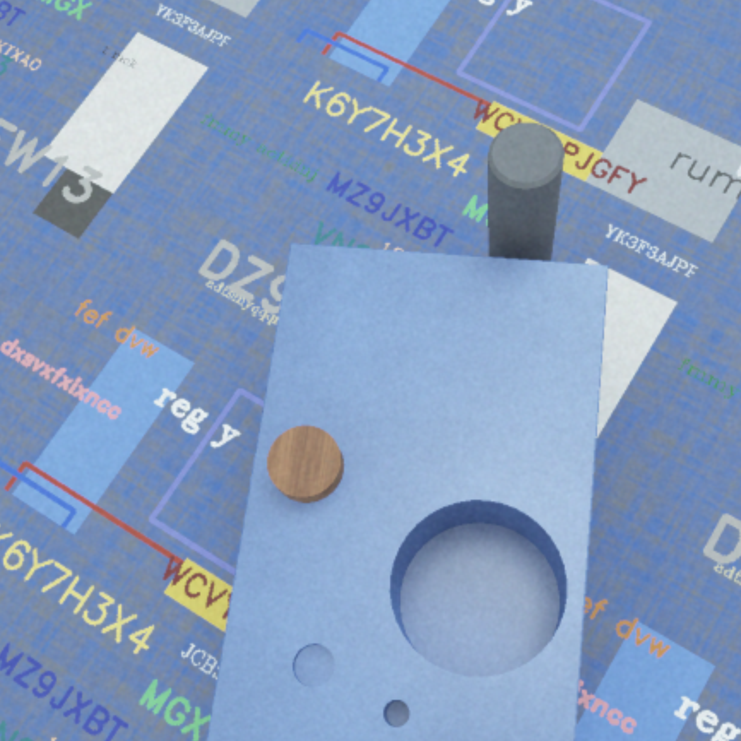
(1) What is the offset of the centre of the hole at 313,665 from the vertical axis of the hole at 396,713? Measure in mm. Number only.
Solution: 27
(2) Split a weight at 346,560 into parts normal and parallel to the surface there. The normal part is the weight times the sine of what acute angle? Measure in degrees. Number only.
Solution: 90
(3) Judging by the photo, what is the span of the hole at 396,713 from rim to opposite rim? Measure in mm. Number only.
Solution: 7
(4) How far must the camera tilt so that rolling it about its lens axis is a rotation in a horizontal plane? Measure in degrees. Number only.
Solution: 23
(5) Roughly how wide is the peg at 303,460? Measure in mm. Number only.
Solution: 22
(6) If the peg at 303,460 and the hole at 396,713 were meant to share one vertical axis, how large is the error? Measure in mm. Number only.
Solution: 75
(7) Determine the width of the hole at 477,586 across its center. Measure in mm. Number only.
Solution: 50
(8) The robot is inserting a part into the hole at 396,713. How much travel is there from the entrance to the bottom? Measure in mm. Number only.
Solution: 9
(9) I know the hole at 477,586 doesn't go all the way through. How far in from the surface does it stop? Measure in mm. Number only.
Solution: 32
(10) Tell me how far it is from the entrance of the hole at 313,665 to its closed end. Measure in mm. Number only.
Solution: 3
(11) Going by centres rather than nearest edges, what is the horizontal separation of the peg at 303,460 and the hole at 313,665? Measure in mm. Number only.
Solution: 57
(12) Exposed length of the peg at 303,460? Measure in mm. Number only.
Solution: 7
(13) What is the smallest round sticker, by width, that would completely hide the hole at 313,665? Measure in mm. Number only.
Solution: 12
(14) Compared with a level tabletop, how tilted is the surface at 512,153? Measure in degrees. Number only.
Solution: 0
